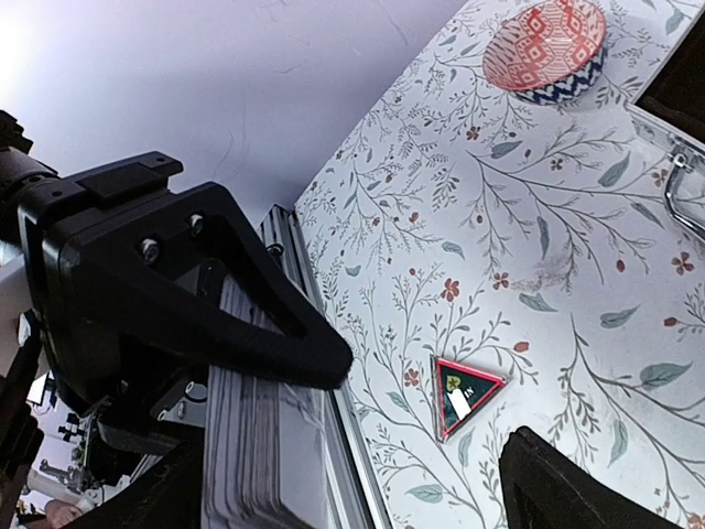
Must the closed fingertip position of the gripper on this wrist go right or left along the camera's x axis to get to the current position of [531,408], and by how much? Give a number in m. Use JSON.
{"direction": "right", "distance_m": 0.110}

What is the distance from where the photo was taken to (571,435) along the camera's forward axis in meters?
0.179

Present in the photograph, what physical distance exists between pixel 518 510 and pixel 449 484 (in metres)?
0.168

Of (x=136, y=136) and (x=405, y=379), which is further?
(x=136, y=136)

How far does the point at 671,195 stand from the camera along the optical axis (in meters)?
0.169

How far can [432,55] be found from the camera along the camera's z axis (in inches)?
18.42

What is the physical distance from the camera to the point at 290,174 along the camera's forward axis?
2.123 ft

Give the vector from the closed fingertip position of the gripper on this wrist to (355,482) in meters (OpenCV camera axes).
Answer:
(0.000, 0.147, 0.209)

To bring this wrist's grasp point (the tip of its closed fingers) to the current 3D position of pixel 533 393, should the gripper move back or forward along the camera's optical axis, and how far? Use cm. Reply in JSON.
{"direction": "forward", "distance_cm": 11.5}

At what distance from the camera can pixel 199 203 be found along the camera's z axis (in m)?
0.114

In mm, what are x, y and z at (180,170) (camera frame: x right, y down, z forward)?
(-65, -35, 128)

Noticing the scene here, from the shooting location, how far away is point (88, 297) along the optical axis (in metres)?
0.078

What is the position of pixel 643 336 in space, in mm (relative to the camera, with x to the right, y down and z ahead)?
(165, 42, 168)

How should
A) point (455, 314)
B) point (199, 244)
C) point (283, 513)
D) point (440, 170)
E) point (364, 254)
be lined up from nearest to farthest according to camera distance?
point (283, 513)
point (199, 244)
point (455, 314)
point (440, 170)
point (364, 254)

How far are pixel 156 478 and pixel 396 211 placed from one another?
1.157 ft

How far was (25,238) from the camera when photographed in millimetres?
79

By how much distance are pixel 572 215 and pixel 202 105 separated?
0.542m

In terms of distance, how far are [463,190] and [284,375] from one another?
281mm

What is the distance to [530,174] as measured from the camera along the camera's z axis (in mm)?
275

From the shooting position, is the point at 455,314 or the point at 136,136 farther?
the point at 136,136

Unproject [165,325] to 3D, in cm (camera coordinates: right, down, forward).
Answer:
(-4.7, 1.6, 8.4)

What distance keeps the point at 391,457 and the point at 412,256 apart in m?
0.180

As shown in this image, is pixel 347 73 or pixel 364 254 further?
pixel 347 73

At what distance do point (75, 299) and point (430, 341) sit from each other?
25.7 centimetres

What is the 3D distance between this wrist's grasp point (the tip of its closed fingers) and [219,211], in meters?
0.087

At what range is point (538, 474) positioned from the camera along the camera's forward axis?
73 millimetres

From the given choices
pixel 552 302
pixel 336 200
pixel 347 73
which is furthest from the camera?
pixel 347 73
